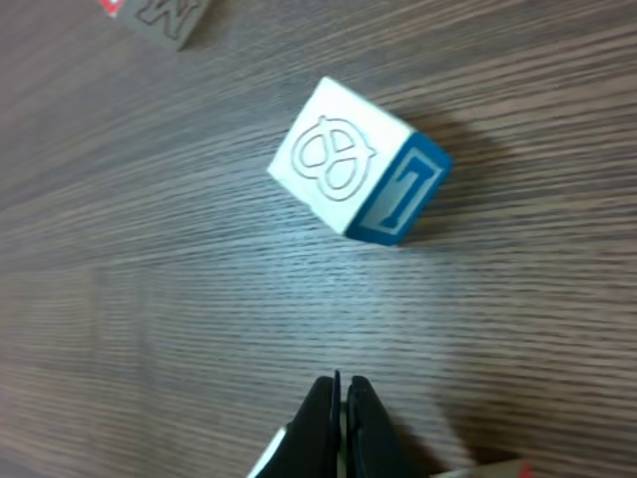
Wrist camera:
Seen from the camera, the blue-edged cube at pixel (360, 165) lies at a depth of 9.9 centimetres.
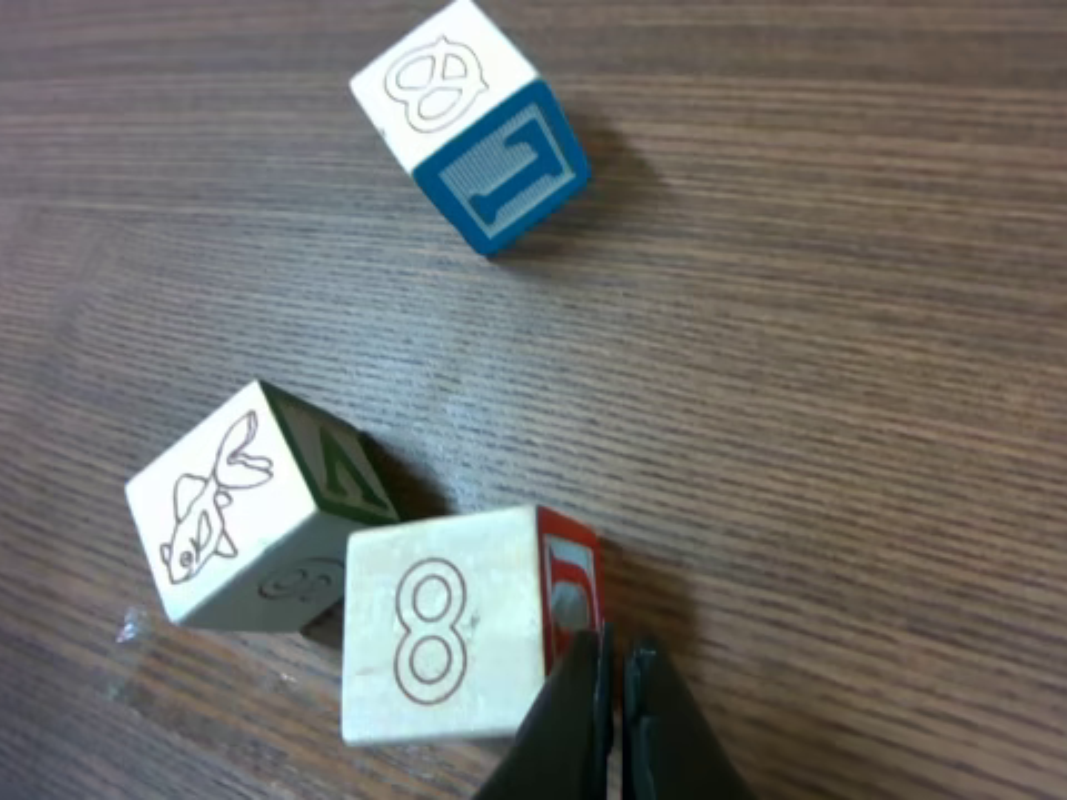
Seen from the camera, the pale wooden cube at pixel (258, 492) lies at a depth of 11.4 centimetres.
